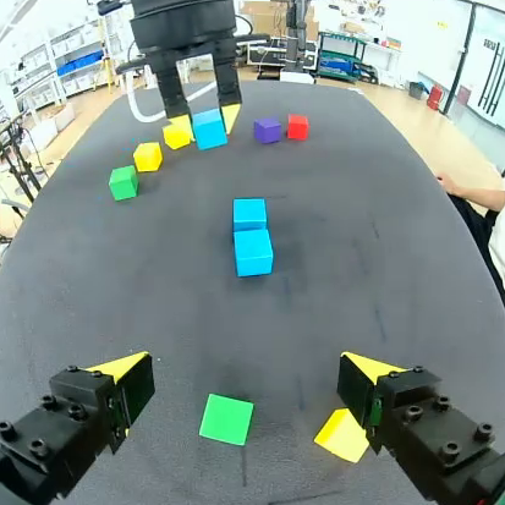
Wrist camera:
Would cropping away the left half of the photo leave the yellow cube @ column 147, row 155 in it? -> no
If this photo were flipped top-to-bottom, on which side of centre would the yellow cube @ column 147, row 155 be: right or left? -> left
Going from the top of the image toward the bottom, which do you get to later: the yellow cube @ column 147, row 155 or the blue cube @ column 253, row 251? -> the blue cube
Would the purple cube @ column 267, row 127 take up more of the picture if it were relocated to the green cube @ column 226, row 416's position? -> yes
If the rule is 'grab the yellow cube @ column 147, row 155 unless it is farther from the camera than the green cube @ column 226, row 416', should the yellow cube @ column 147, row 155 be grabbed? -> no
